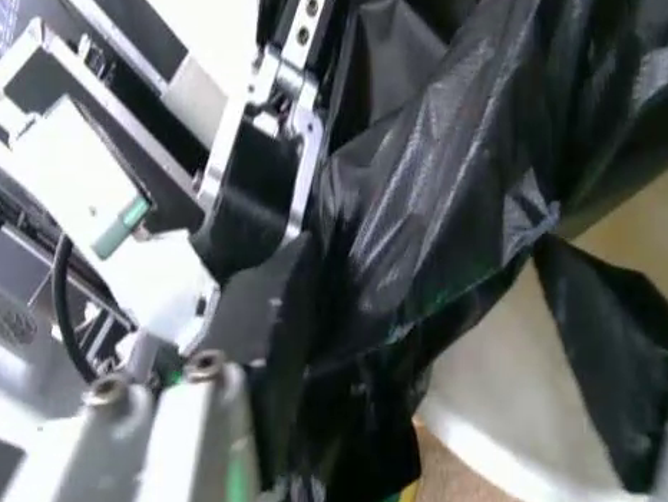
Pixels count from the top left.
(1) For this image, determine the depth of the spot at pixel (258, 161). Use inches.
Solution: 7.7 inches.
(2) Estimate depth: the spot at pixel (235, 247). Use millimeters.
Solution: 187 millimeters.
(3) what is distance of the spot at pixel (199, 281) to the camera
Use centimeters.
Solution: 18.4 centimeters.
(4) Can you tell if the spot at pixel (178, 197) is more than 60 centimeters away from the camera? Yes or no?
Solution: Yes.
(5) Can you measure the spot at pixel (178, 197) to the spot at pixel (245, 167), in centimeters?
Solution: 104.4 centimeters.
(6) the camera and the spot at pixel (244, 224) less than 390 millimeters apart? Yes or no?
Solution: Yes.
